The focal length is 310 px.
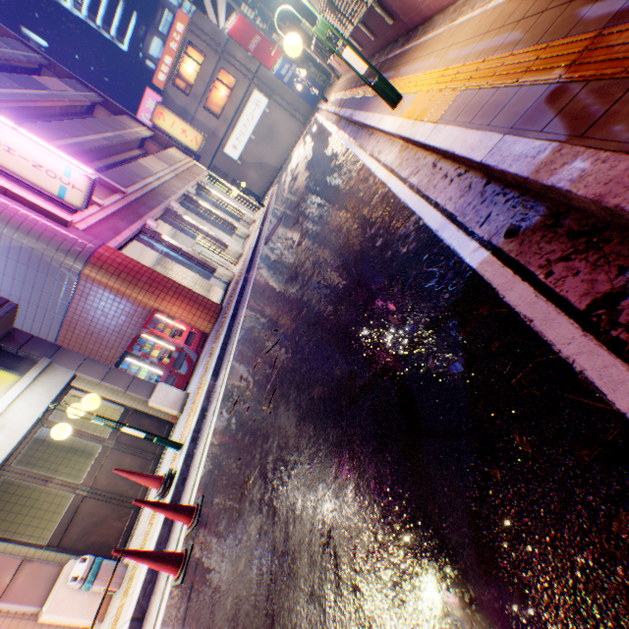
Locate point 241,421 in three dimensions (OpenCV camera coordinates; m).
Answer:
(-1.11, 1.62, 4.77)

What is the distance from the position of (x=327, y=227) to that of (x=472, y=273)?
4151 millimetres

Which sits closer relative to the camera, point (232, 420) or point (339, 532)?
point (339, 532)

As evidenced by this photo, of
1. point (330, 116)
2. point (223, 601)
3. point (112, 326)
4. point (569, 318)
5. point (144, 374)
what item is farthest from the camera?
point (330, 116)

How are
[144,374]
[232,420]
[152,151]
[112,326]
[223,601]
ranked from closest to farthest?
[223,601], [232,420], [144,374], [112,326], [152,151]

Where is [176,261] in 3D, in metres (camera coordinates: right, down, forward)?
(-11.28, -4.29, 25.69)

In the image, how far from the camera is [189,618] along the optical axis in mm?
3176

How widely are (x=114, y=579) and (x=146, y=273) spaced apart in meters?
8.81

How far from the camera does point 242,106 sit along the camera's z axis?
2894cm

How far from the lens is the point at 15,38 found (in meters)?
18.3

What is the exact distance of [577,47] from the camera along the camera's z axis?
2109 mm

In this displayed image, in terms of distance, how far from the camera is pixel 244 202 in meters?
23.8

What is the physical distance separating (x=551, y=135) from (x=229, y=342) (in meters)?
7.99

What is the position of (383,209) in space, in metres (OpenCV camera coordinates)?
(0.91, -1.37, 4.12)

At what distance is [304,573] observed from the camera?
7.08 feet

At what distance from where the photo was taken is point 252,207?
2400 centimetres

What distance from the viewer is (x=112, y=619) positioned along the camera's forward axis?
181 inches

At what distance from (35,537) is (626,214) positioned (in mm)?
11326

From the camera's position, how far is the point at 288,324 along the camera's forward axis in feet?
16.8

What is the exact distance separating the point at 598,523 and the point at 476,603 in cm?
59

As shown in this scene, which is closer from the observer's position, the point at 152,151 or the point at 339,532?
the point at 339,532

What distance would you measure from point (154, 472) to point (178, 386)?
9.14ft

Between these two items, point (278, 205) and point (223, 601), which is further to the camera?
point (278, 205)
